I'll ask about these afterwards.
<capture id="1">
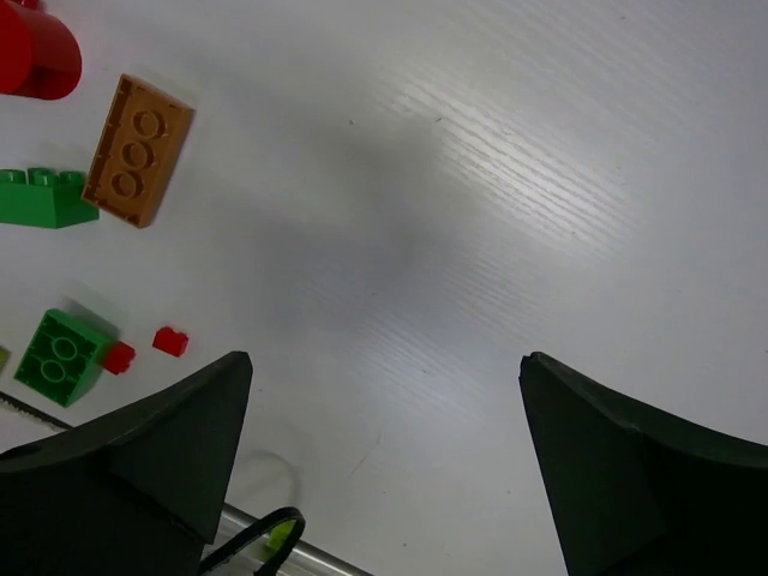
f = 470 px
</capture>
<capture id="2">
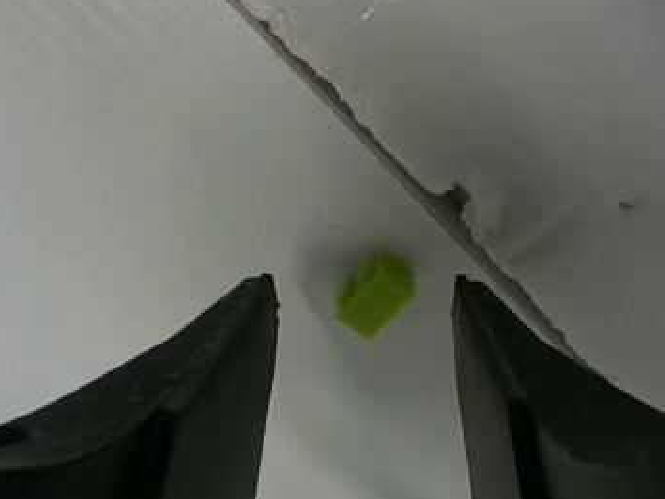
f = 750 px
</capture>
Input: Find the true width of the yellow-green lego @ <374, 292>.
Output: ~0.014 meters
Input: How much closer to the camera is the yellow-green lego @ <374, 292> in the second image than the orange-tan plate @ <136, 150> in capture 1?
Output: 0.065 meters
